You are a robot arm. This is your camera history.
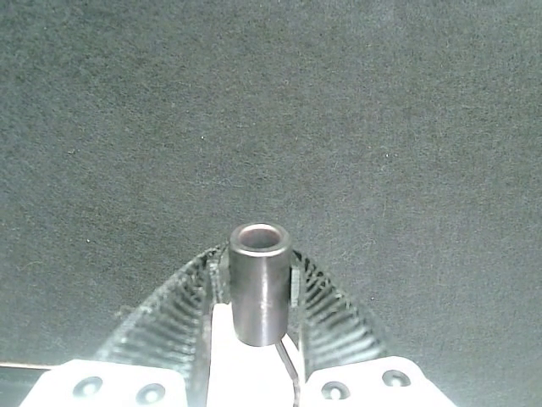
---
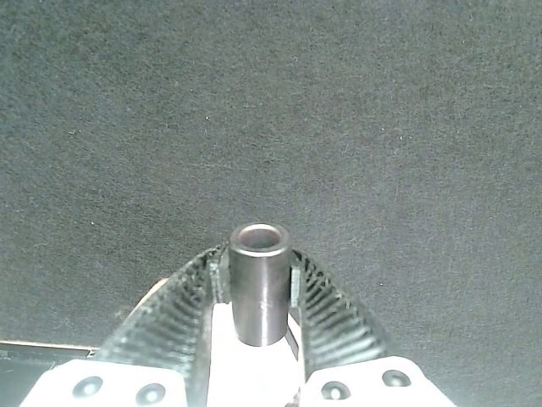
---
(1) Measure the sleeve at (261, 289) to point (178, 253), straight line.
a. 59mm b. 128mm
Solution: b
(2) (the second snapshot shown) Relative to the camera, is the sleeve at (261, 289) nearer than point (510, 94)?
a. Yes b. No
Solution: a
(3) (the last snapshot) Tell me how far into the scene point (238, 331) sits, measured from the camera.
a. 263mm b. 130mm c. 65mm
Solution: b
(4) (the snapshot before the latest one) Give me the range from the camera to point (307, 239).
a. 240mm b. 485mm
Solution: a
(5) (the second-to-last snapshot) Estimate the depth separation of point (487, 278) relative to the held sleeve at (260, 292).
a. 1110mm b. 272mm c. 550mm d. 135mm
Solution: d
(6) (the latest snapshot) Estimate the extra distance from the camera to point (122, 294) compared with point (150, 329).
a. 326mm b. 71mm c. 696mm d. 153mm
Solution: d
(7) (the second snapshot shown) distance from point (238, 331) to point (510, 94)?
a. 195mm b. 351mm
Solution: a
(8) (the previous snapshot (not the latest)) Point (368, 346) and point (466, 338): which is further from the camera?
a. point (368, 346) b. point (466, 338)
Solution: b
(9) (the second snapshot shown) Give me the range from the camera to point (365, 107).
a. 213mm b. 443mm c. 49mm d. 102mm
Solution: a
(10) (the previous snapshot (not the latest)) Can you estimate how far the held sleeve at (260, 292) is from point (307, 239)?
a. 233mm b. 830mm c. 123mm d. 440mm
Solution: c
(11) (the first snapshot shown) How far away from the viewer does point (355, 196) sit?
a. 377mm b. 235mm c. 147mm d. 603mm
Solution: b
